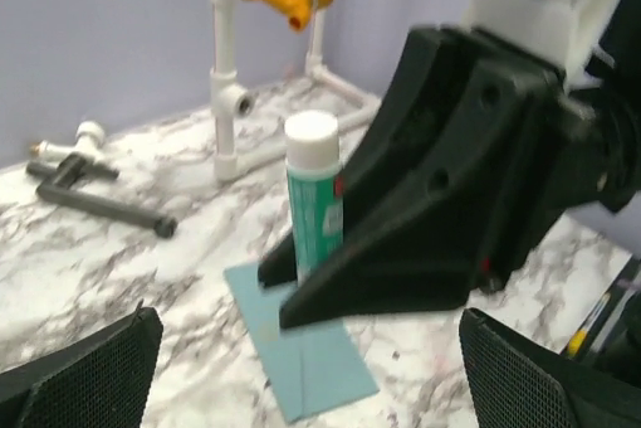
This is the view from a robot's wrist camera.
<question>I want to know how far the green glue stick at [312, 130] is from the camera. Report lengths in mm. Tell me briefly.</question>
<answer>The distance between the lens and the green glue stick at [312, 130] is 158 mm.</answer>
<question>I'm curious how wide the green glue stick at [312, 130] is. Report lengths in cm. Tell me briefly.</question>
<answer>The true width of the green glue stick at [312, 130] is 1.8 cm.</answer>
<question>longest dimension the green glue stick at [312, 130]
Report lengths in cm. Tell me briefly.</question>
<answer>The longest visible dimension of the green glue stick at [312, 130] is 5.6 cm.</answer>
